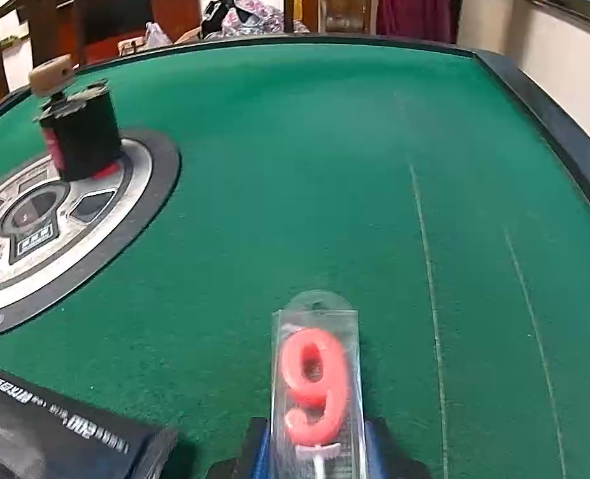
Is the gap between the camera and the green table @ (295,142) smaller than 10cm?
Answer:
No.
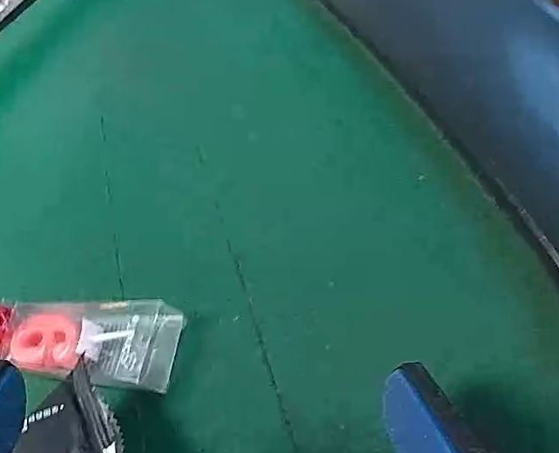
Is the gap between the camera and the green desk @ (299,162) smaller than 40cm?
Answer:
Yes.
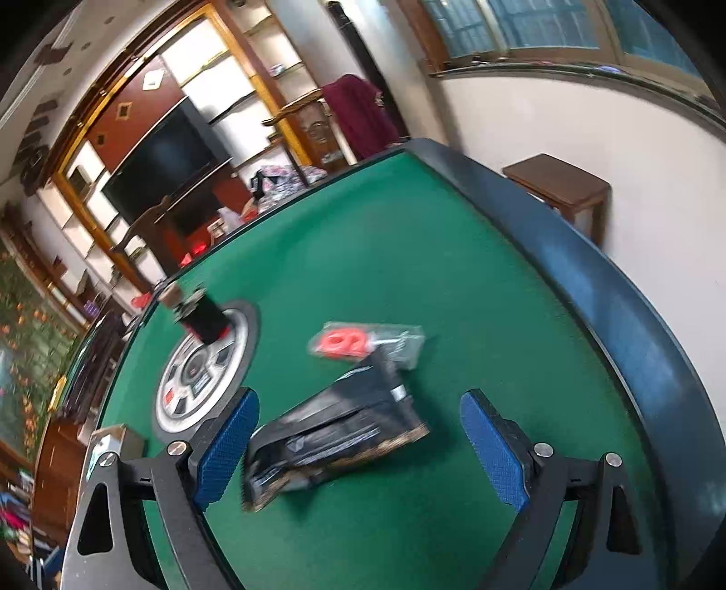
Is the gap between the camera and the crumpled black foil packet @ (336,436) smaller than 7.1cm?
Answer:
No.
